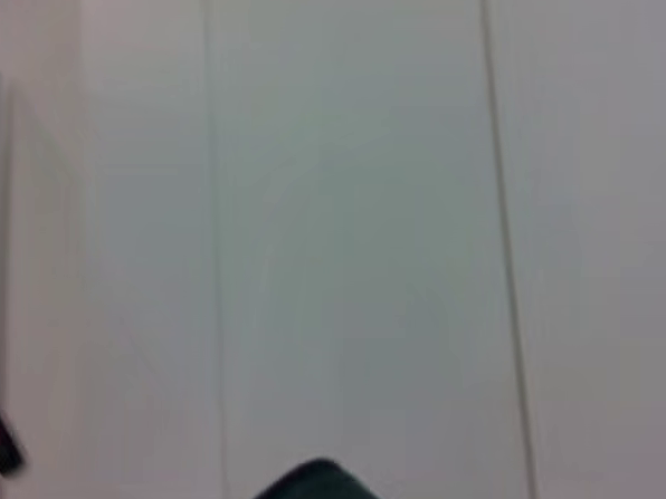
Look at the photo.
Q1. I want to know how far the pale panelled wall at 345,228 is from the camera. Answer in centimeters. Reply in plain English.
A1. The distance between the lens and the pale panelled wall at 345,228 is 60.2 centimeters.

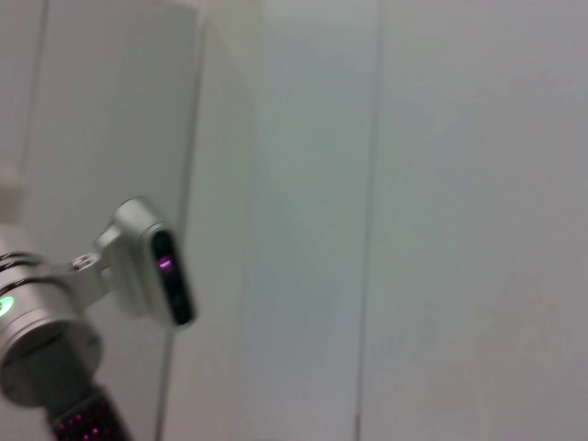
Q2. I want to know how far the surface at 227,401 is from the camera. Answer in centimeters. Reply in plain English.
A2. The distance between the lens and the surface at 227,401 is 94.0 centimeters.

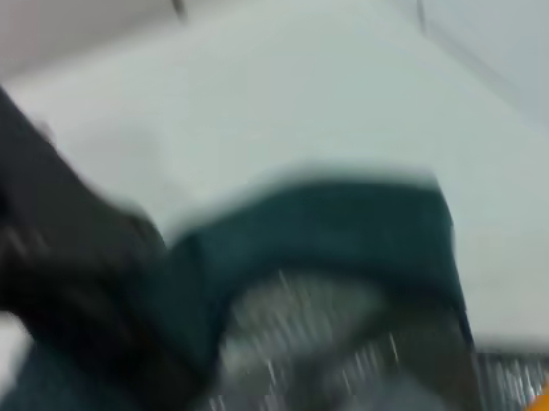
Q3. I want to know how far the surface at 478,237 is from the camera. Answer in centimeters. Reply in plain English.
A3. The distance between the lens and the surface at 478,237 is 53.5 centimeters.

